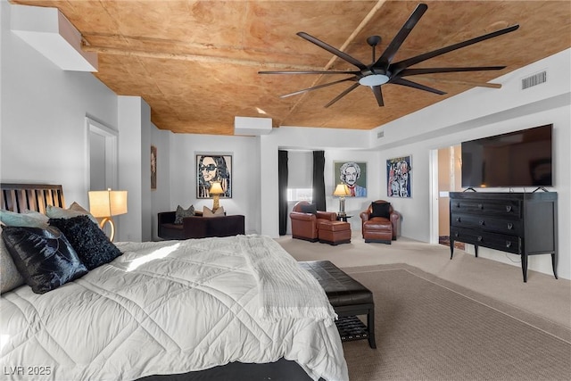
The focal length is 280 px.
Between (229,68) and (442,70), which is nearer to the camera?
(442,70)

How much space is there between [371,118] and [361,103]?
112 cm

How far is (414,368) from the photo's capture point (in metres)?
1.75

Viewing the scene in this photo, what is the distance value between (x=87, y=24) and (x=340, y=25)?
2.27 m

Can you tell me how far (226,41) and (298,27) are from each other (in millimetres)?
751

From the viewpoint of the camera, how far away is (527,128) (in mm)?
3830

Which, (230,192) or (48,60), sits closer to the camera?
(48,60)

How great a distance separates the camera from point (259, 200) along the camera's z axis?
6.94m

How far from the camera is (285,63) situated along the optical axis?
3.25 metres

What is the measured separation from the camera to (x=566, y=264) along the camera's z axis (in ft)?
11.2

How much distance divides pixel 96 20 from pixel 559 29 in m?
4.21

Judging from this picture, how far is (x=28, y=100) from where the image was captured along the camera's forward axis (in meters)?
2.36

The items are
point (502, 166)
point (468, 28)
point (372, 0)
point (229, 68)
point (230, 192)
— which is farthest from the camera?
point (230, 192)

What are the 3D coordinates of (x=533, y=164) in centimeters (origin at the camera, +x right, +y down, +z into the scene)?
(324, -34, 363)

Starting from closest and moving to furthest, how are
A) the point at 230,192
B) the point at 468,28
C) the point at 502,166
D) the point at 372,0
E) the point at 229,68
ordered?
the point at 372,0 < the point at 468,28 < the point at 229,68 < the point at 502,166 < the point at 230,192

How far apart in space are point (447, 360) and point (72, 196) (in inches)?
150

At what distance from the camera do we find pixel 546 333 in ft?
7.00

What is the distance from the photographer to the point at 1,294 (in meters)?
1.33

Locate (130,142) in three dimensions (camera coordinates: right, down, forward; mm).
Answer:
(-2408, -749, 4328)

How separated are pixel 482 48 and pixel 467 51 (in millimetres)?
136

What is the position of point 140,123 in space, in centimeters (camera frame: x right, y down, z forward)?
(-229, -106, 440)

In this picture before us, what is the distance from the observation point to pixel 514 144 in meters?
3.84

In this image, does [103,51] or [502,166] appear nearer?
[103,51]
